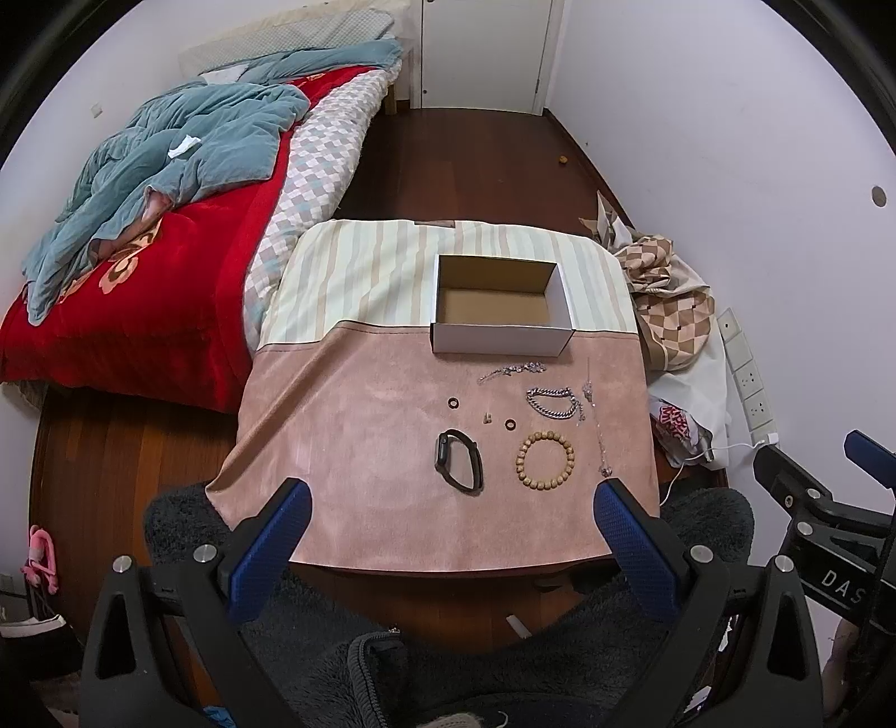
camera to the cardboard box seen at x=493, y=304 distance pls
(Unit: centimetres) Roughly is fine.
50 cm
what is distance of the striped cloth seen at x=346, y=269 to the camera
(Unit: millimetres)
512 mm
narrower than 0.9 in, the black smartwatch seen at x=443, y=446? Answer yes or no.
no
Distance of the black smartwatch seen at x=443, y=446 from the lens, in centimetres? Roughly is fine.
39 cm
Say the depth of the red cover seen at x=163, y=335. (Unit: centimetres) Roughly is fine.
46 cm
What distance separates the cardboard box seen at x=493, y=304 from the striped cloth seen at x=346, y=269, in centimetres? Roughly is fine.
24 cm
